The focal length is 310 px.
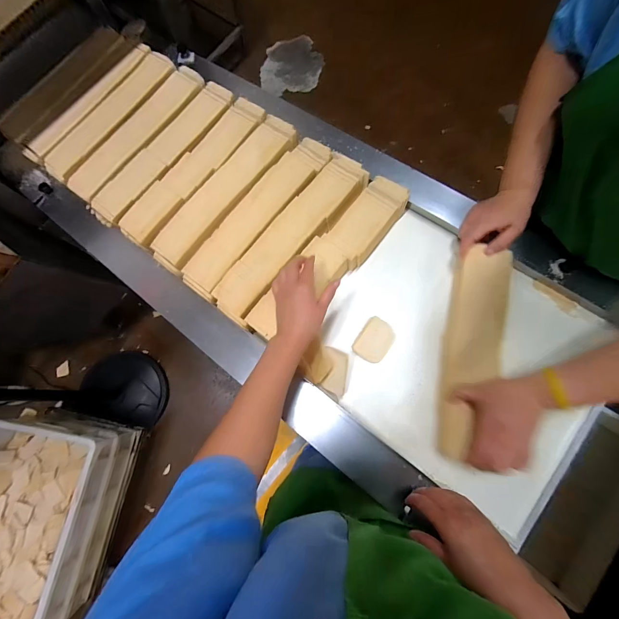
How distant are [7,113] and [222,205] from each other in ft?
2.055

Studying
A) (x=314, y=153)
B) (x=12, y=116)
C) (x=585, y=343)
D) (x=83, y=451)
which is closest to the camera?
(x=585, y=343)

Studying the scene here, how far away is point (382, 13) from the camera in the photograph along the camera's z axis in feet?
5.340

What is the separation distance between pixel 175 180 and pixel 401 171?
474mm

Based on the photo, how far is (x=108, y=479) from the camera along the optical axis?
1189 mm

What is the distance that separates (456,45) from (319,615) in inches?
86.19

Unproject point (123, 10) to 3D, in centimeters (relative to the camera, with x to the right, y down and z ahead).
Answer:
(-49.3, -79.5, 82.2)

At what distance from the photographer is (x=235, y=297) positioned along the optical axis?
56.5cm

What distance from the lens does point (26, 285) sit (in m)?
1.105

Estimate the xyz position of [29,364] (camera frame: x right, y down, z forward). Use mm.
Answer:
(-1220, 238, 1363)

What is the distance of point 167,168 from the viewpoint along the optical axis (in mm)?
656

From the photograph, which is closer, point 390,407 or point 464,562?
point 464,562

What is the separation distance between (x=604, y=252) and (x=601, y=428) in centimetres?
123.5

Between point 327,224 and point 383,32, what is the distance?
5.820 ft

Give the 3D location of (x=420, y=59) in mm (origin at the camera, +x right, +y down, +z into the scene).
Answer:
(606, -1363, 1678)

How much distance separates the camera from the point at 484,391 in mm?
437

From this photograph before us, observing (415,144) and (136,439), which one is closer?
(136,439)

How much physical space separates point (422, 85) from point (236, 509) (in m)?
2.145

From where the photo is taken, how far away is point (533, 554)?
1163mm

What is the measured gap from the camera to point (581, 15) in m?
0.397

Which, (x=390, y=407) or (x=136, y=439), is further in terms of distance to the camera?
(x=136, y=439)

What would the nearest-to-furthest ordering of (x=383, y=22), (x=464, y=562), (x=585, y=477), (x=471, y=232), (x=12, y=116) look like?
(x=464, y=562) < (x=471, y=232) < (x=12, y=116) < (x=585, y=477) < (x=383, y=22)

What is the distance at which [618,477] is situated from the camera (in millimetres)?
1186
